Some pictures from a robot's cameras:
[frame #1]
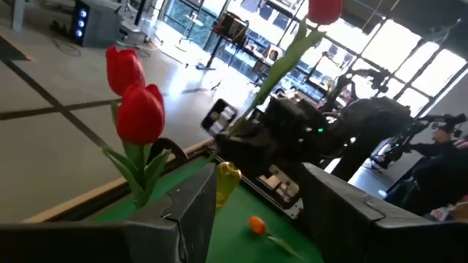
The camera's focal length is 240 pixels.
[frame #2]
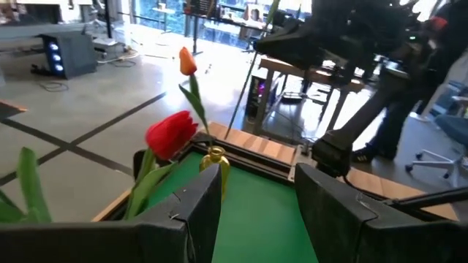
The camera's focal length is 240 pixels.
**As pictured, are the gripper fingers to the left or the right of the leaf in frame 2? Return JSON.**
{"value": "right"}

